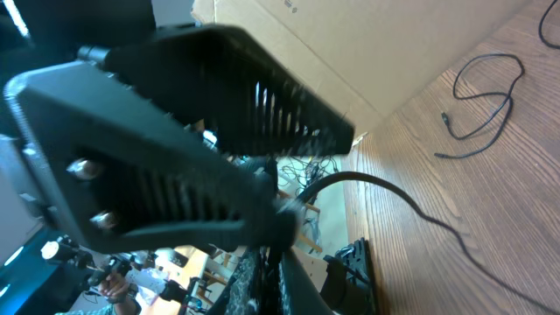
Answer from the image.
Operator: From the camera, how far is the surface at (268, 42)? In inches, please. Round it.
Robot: 35 in
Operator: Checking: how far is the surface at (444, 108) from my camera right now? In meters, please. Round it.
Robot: 0.71 m
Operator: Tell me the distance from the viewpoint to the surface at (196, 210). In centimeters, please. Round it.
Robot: 9 cm
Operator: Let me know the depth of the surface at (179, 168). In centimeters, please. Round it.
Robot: 7 cm
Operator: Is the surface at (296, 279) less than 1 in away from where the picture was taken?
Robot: No
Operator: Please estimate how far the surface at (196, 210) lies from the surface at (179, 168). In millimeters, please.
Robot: 18 mm
